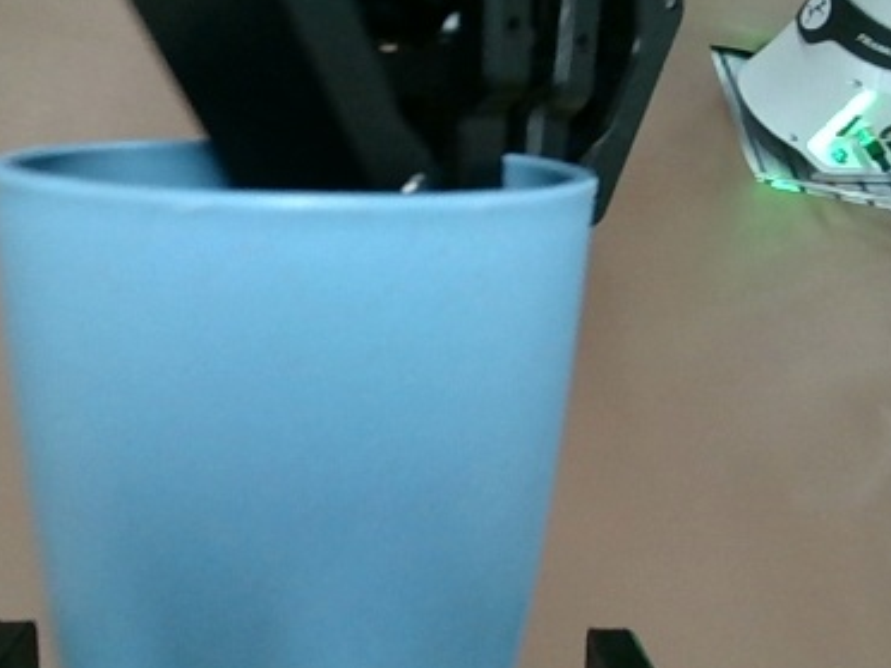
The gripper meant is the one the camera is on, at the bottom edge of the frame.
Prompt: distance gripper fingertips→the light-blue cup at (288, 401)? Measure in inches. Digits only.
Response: 2.9

